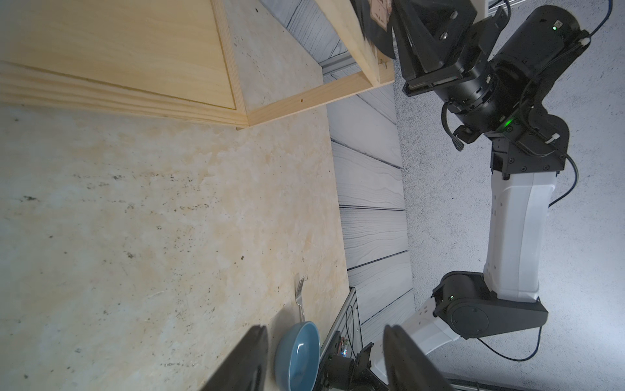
**Estimate how far the spot at pixel column 152, row 34 lies from the spot at pixel column 194, row 112 in the physical scene.**
6.8 centimeters

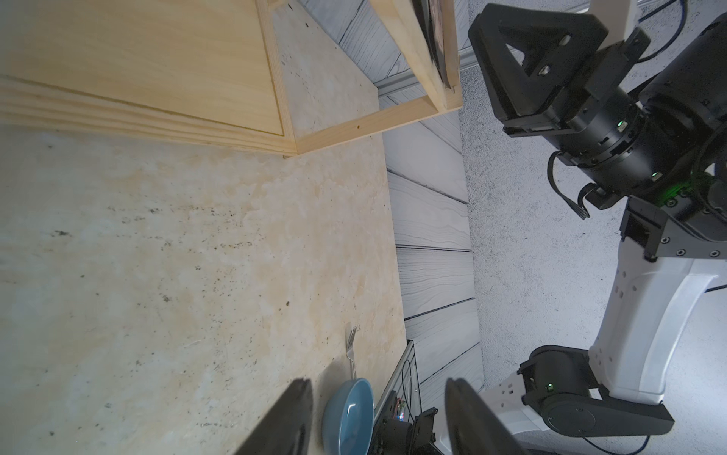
**Estimate how far the spot at pixel column 517, row 114 lies from the spot at pixel column 671, row 279 in the physical scene.**
21.4 centimeters

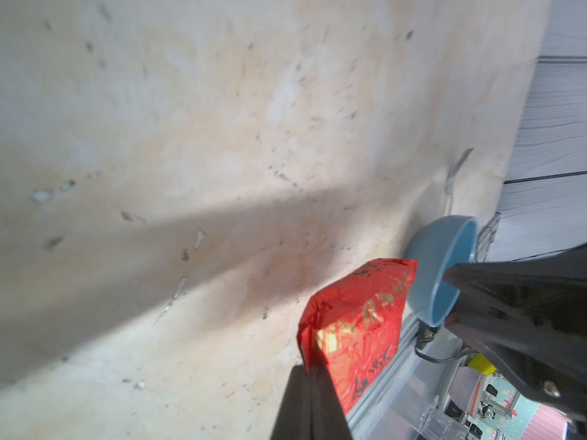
**Estimate how far the spot at pixel column 194, row 208 lies from the spot at pixel column 423, row 281 in the physical scene.**
21.9 centimeters

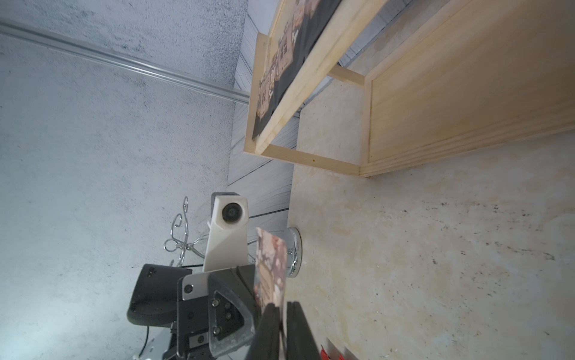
**Estimate how far the spot at pixel column 160, row 43 lies from the spot at pixel column 433, row 111 in the physical scene.**
65.1 centimeters

